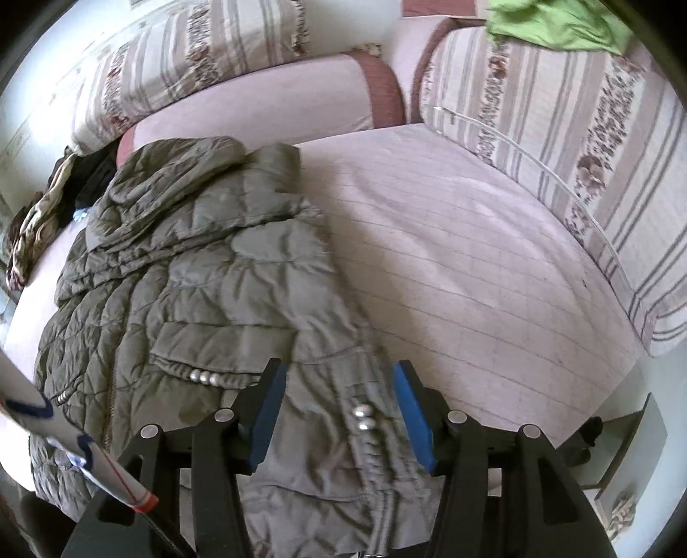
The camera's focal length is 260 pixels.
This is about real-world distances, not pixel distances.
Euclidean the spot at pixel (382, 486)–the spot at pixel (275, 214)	29.5 cm.
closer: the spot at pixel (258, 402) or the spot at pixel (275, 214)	The spot at pixel (258, 402).
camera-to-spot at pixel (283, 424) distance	15.8 cm.
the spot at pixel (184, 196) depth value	29.4 cm.
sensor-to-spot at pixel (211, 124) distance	48.7 cm.
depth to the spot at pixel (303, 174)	43.1 cm.
